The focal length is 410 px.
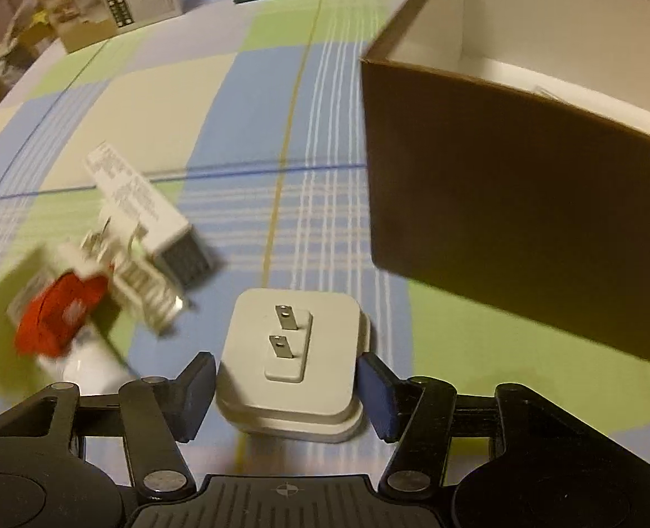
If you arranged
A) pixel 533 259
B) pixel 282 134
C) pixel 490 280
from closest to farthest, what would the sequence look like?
pixel 533 259
pixel 490 280
pixel 282 134

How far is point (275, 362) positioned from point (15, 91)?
562mm

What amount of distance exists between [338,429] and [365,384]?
0.075 ft

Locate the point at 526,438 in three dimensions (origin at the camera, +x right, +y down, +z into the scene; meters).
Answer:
(0.039, 0.033, 0.068)

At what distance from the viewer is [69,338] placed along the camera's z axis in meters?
0.17

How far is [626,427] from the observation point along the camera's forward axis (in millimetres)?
151

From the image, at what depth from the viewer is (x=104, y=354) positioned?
0.18 metres

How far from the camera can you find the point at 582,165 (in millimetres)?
111

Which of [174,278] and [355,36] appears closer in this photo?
[174,278]

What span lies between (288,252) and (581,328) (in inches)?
6.33

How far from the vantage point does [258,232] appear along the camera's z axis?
0.786ft

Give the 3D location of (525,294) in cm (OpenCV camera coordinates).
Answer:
(9.3, 1.4, 17.6)

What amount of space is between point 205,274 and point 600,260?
0.644 feet

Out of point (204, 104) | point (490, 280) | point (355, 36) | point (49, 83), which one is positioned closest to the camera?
point (490, 280)

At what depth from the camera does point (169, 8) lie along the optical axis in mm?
440

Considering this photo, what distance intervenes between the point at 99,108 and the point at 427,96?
356mm

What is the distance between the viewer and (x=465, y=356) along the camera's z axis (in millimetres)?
185

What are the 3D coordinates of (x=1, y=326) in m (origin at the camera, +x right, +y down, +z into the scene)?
(-0.218, 0.044, 0.218)

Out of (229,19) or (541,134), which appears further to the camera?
(229,19)

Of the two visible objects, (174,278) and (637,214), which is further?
(174,278)

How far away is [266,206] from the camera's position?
25.0 centimetres

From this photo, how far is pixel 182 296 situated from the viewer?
8.28 inches

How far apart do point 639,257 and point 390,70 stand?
11.4 centimetres
